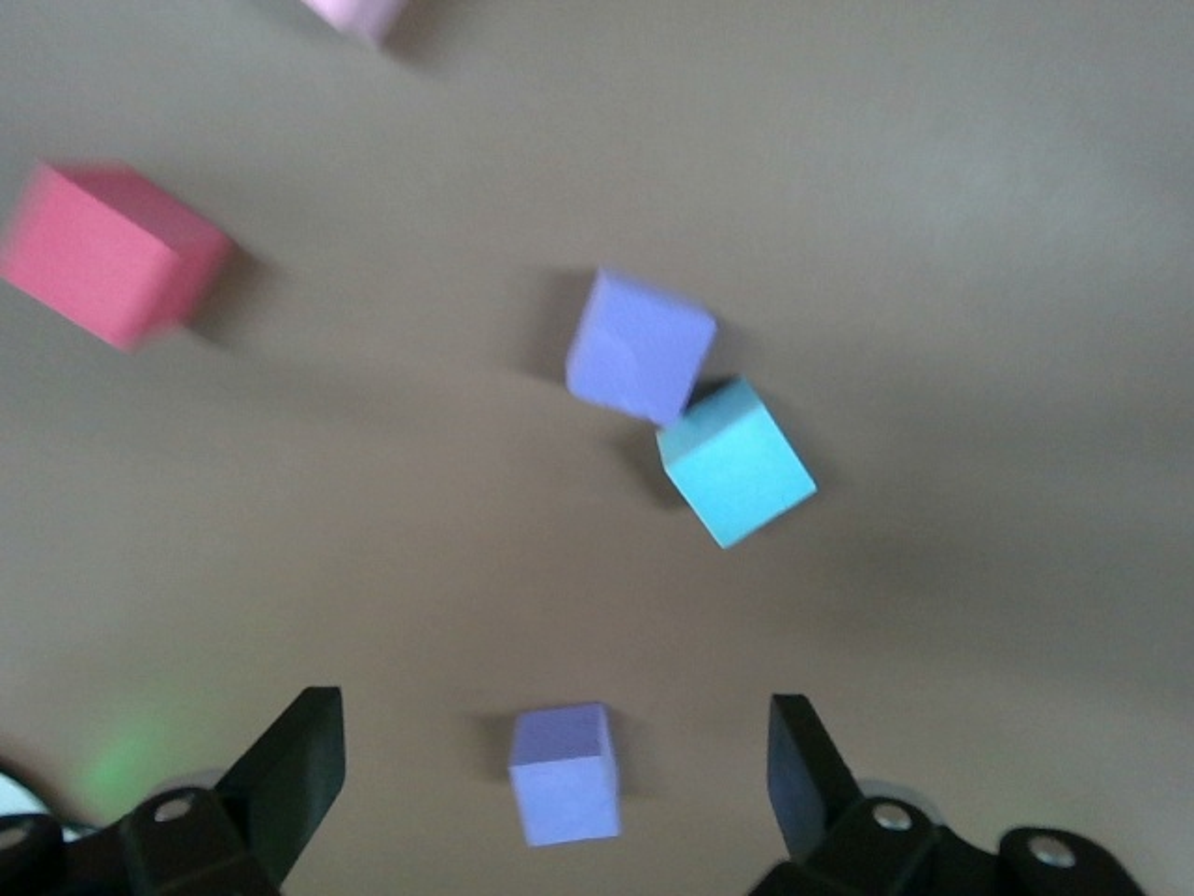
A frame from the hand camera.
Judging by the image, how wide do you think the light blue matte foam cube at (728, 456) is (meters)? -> 0.061 metres
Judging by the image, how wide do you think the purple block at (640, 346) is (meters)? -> 0.064 metres
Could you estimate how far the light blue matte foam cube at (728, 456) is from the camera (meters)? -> 0.383 metres
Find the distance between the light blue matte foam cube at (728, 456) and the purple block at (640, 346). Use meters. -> 0.076 metres
